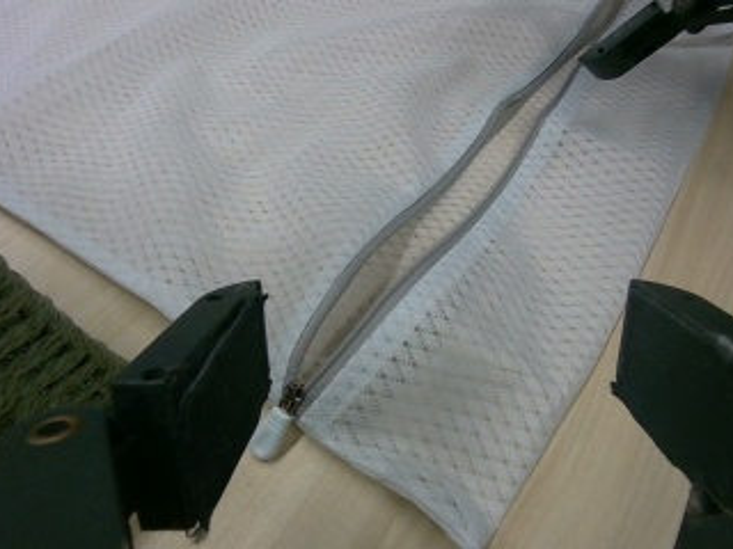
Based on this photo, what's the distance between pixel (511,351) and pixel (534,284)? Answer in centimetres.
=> 3.5 centimetres
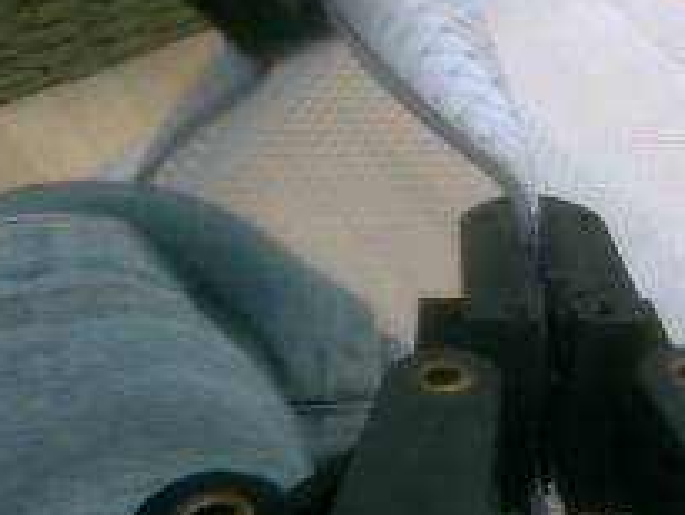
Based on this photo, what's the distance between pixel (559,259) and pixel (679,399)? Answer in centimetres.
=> 3.0 centimetres
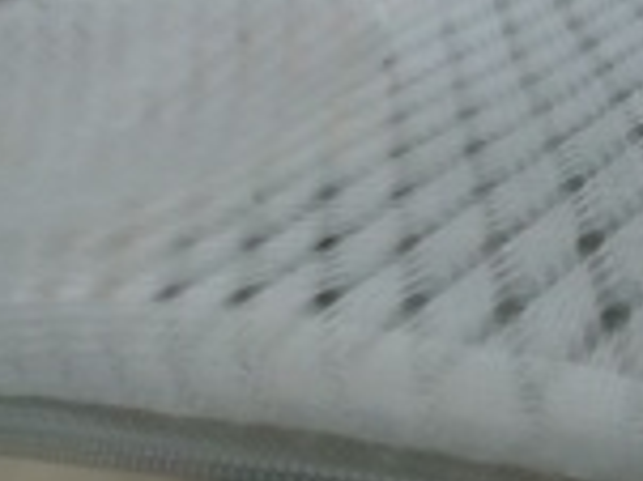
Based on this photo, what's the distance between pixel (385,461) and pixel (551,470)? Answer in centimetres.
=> 1.4 centimetres
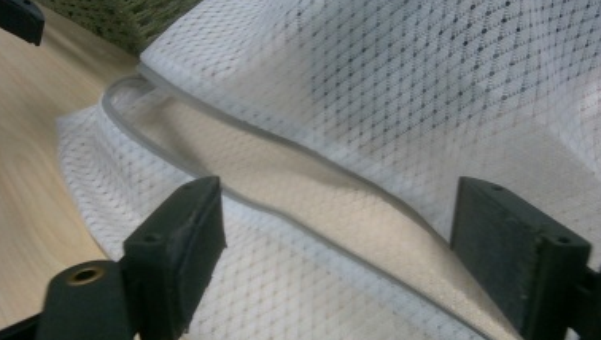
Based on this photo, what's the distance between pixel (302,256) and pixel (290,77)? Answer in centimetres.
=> 9.0 centimetres
